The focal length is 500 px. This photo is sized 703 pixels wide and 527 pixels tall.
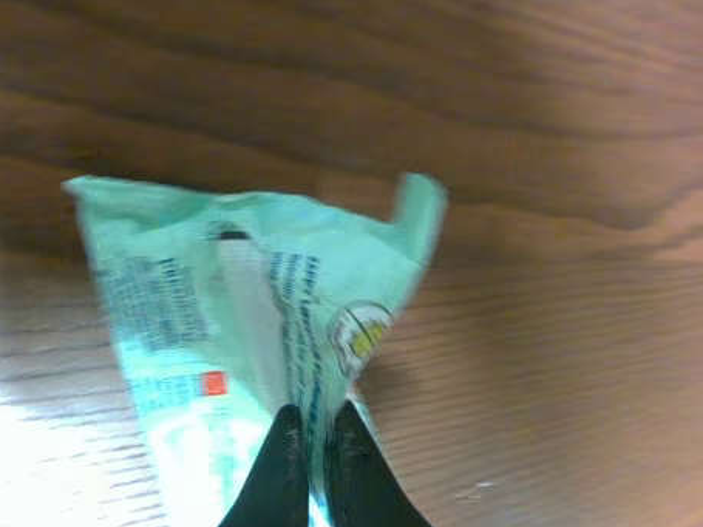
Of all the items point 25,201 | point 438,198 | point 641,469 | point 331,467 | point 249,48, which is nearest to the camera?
point 331,467

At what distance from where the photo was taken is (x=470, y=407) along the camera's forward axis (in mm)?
191

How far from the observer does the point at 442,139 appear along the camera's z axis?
0.538 feet

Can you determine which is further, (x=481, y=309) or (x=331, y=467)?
(x=481, y=309)

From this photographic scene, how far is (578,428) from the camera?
0.232 metres

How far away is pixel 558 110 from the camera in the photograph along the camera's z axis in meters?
0.192

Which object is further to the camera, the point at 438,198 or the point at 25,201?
the point at 438,198

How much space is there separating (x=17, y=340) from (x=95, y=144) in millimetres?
48

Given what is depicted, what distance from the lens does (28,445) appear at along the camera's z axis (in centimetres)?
11.0

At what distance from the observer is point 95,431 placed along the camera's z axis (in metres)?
0.118

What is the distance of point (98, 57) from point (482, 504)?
20.3 cm

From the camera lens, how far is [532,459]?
0.217 meters

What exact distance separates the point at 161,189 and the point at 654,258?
0.224 m

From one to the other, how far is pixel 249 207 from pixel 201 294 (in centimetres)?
2.5

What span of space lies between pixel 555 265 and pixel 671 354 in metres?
0.111

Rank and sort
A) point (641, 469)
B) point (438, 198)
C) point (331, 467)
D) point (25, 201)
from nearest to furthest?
point (331, 467)
point (25, 201)
point (438, 198)
point (641, 469)

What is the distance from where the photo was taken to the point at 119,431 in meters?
0.121

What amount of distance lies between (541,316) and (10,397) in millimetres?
181

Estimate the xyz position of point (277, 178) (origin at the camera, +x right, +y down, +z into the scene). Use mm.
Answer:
(-20, -23, 134)

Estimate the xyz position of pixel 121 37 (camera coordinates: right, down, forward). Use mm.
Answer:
(-52, -51, 108)

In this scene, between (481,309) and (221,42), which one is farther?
(481,309)

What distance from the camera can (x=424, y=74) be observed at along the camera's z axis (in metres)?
0.156

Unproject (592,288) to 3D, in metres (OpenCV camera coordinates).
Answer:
(0.101, 0.010, 0.221)
